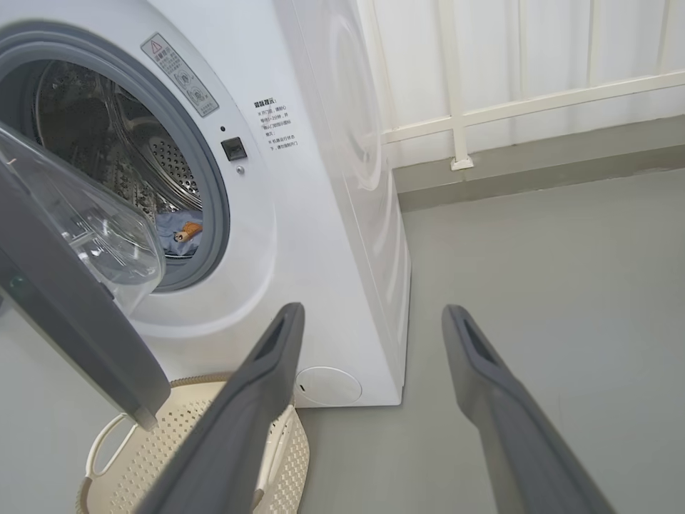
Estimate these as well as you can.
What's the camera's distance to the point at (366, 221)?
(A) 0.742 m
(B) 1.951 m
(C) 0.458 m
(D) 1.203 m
(C) 0.458 m
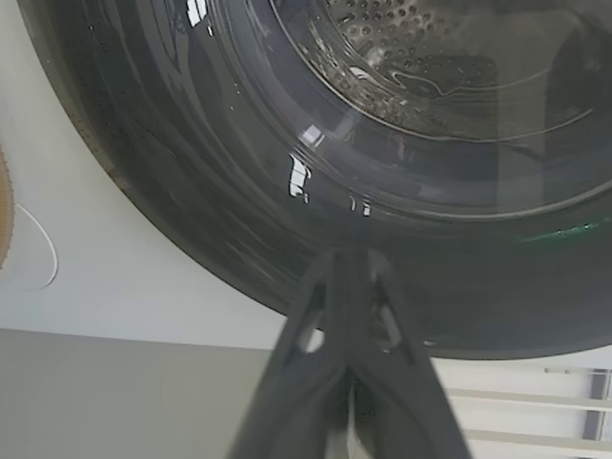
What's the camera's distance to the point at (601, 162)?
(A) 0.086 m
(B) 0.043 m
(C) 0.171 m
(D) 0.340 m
(D) 0.340 m
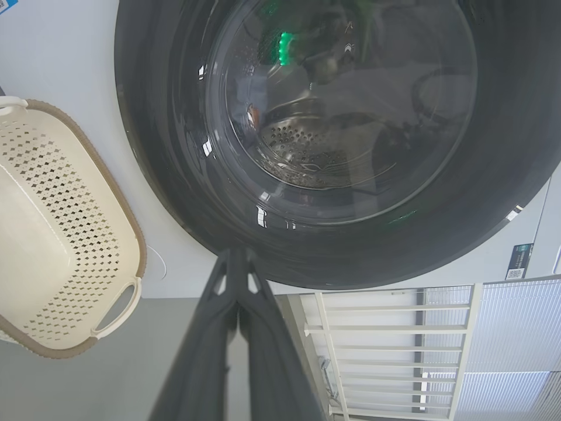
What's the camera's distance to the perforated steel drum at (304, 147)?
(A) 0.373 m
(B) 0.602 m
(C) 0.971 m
(A) 0.373 m
